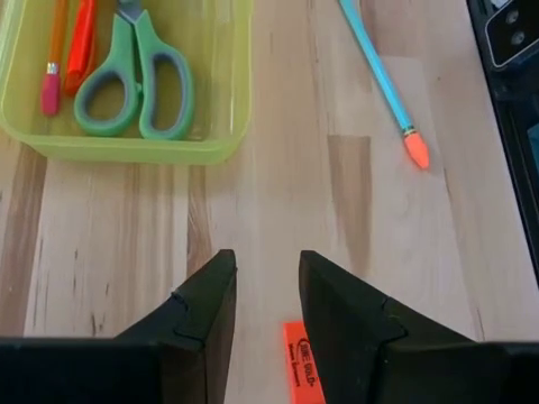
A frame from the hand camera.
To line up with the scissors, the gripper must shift left.
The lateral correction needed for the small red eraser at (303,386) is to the right.
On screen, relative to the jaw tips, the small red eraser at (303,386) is lower.
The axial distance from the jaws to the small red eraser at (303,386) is 6.3 centimetres.
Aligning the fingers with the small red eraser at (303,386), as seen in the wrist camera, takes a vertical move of 11.3 centimetres down.
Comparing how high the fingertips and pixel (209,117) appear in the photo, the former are lower.
